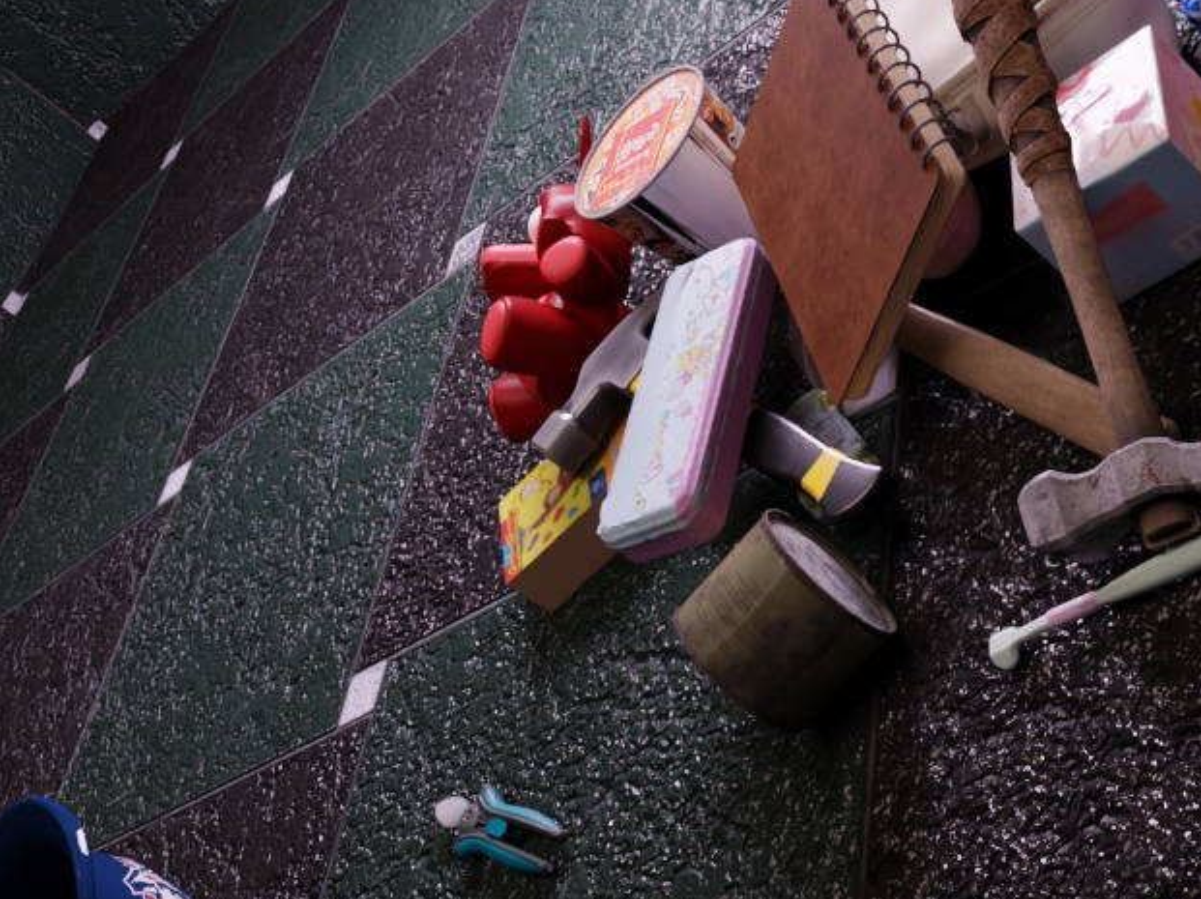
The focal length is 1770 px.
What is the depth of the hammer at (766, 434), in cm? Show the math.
Opposite edges: (596, 348), (852, 516)
Real size parallel to the image plane ≈ 18.0 cm
Apparent size = √((852 − 596)² + (516 − 348)²) = 306 px
Distance from the camera = focal length × real size ÷ apparent size = 1770 × 18.0 ÷ 306 = 104.1 cm
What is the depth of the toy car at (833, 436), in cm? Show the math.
Opposite edges: (812, 389), (813, 515)
Real size parallel to the image plane ≈ 7.1 cm
Apparent size = √((813 − 812)² + (515 − 389)²) = 126 px
Distance from the camera = focal length × real size ÷ apparent size = 1770 × 7.1 ÷ 126 = 99.7 cm
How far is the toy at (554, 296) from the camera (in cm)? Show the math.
Opposite edges: (548, 188), (546, 421)
Real size parallel to the image plane ≈ 16.7 cm
Apparent size = √((548 − 546)² + (421 − 188)²) = 233 px
Distance from the camera = focal length × real size ÷ apparent size = 1770 × 16.7 ÷ 233 = 126.9 cm
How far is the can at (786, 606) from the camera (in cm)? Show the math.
Opposite edges: (844, 556), (719, 689)
Real size parallel to the image plane ≈ 9.3 cm
Apparent size = √((844 − 719)² + (689 − 556)²) = 183 px
Distance from the camera = focal length × real size ÷ apparent size = 1770 × 9.3 ÷ 183 = 90.0 cm
